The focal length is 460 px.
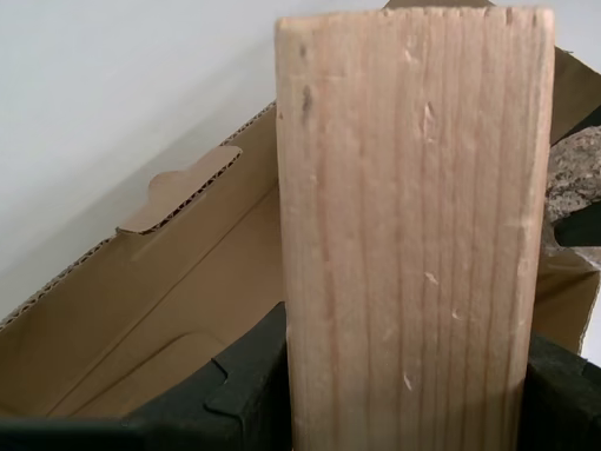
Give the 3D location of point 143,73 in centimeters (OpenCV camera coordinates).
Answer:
(-12.2, -11.8, 37.7)

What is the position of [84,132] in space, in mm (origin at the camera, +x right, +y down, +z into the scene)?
(-151, -65, 340)

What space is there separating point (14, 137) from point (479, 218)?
34.6 cm

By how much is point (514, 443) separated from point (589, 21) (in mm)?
697

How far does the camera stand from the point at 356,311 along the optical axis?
0.205ft

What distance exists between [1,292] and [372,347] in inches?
10.97

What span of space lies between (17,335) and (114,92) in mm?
235

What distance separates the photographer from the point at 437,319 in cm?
6.1

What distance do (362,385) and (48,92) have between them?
36.0 cm

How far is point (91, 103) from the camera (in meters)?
0.35

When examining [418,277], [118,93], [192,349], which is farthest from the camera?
[118,93]

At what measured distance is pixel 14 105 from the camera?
337mm

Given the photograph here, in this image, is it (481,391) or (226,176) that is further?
(226,176)

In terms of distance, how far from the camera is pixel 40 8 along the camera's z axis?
0.38 m

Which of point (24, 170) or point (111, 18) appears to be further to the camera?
point (111, 18)

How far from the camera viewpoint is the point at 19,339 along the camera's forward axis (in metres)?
0.18

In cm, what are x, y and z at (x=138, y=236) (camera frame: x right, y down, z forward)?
(-6.9, 0.5, 20.4)

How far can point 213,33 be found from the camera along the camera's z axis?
1.362 feet

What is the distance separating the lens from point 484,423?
0.07 metres

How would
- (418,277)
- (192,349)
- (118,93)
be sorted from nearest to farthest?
(418,277)
(192,349)
(118,93)

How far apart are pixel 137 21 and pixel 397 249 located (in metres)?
0.41

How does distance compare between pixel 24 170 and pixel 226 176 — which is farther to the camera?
pixel 24 170

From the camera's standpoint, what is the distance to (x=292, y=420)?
0.236ft
